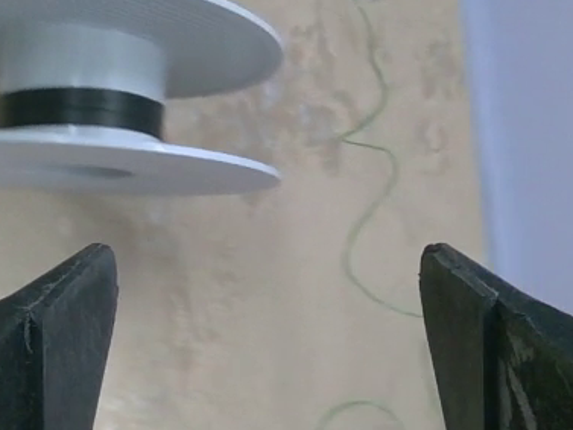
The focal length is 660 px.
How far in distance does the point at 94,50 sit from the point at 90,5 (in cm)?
2.6

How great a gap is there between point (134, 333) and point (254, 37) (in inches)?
9.11

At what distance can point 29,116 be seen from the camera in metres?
0.286

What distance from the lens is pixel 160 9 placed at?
0.263 m

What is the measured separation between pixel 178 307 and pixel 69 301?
354 mm

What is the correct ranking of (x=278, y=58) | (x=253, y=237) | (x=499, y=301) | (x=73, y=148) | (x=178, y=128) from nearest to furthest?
(x=499, y=301)
(x=73, y=148)
(x=278, y=58)
(x=178, y=128)
(x=253, y=237)

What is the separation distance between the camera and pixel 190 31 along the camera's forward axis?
0.940 feet

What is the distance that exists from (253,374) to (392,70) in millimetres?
295

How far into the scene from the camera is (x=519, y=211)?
26.51 inches

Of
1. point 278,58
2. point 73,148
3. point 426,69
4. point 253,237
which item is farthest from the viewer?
point 426,69

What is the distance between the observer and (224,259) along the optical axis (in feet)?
1.591

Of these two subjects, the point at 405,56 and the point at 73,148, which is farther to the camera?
the point at 405,56

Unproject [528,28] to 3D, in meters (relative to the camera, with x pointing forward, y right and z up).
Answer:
(0.641, 0.236, 0.183)

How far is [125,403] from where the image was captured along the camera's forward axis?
1.431ft

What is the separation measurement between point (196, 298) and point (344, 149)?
0.182 metres

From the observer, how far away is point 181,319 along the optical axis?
46.3cm

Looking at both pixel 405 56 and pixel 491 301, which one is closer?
pixel 491 301

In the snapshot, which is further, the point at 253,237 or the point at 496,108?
the point at 496,108

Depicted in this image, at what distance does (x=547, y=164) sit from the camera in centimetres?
64.1

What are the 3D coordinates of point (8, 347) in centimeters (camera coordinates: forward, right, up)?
(8.9, -3.8, -1.8)

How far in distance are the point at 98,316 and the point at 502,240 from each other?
60.3cm

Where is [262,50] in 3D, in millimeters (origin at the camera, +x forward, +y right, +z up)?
(317, -12, 80)

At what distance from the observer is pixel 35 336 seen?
0.324ft
